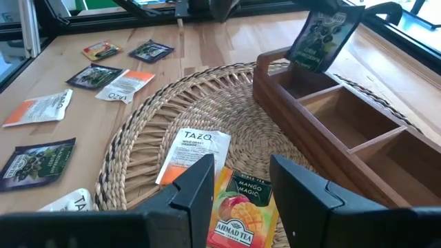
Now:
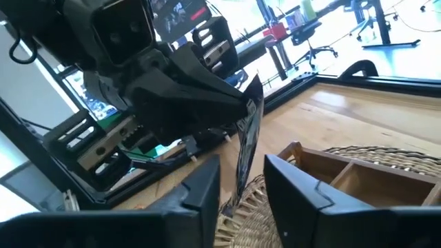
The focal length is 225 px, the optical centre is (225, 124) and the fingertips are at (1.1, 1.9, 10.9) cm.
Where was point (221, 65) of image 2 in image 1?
out of view
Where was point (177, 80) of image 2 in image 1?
out of view
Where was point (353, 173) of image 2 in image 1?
[337, 95]
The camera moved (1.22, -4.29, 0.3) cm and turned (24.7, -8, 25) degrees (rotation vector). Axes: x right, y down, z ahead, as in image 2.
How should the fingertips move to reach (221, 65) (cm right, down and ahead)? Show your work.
Match in image 1: out of view, so can't triangulate
Depth by eye ≈ 24.7 cm
Right of the camera = (x - centre x) · depth / focal length = (221 - 225) · 24.7 / 225 = -0.4 cm
Down from the camera = (y - centre y) · depth / focal length = (65 - 124) · 24.7 / 225 = -6.5 cm
Offset = (right, down, depth) - fingertips = (-0.4, -6.5, 24.7) - (1.1, 1.9, 10.9) = (-1.5, -8.4, 13.8) cm
Is that point where the fingertips would close? no
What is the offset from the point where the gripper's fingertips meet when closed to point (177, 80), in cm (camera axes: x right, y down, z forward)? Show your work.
Match in image 1: out of view, so can't triangulate
Depth by eye ≈ 17.9 cm
Right of the camera = (x - centre x) · depth / focal length = (177 - 225) · 17.9 / 225 = -3.8 cm
Down from the camera = (y - centre y) · depth / focal length = (80 - 124) · 17.9 / 225 = -3.5 cm
Offset = (right, down, depth) - fingertips = (-3.8, -3.5, 17.9) - (1.1, 1.9, 10.9) = (-4.9, -5.4, 7.0) cm
Is that point where the fingertips would close? no
